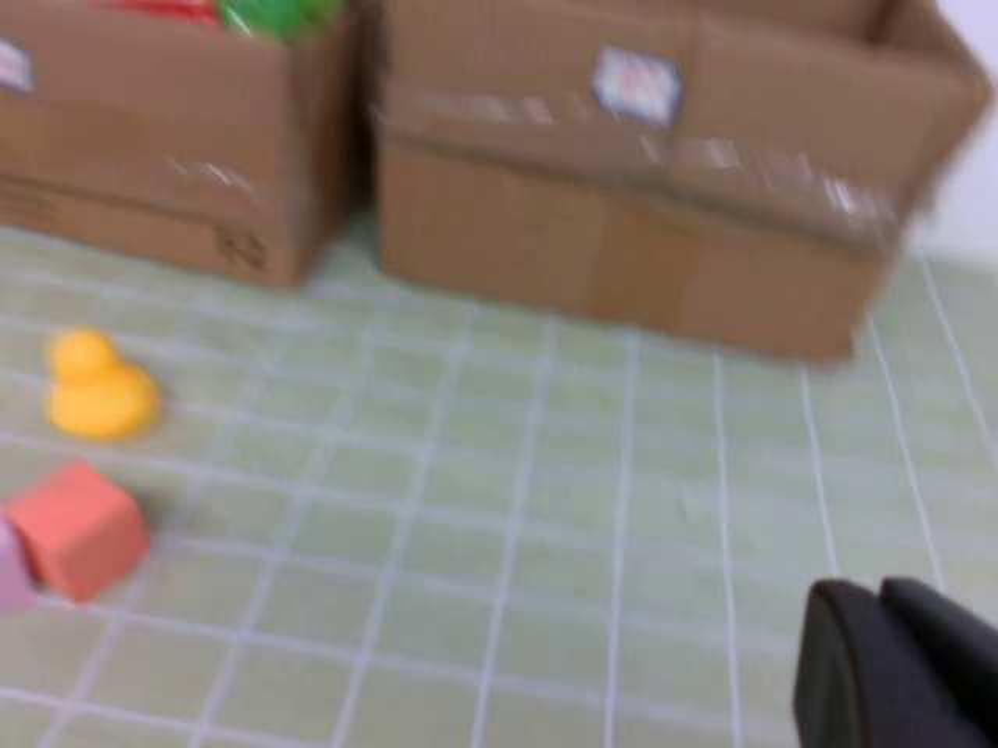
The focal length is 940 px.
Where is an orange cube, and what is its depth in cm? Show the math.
Pixel: (78, 527)
Endpoints: (48, 478), (115, 581)
Apparent size = √((115 − 48)² + (581 − 478)²) = 123 px
Real size ≈ 4.8 cm
Depth = focal length × real size / apparent size = 940 × 4.8 / 123 = 36.7 cm
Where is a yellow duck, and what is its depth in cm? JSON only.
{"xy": [97, 390], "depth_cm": 43.2}
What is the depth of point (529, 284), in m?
0.540
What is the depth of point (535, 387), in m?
0.502
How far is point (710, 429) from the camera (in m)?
0.491
